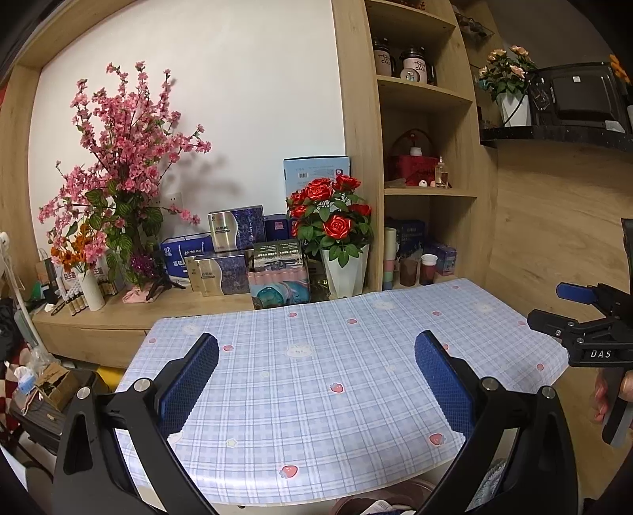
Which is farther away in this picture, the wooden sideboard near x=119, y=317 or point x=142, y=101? wooden sideboard near x=119, y=317
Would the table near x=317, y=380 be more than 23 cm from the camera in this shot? yes
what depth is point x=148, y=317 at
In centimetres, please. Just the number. 78.6
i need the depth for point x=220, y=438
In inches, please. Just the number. 13.2
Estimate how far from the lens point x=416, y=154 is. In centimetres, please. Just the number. 89.5
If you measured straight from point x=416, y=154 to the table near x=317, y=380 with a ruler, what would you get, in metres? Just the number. 0.930
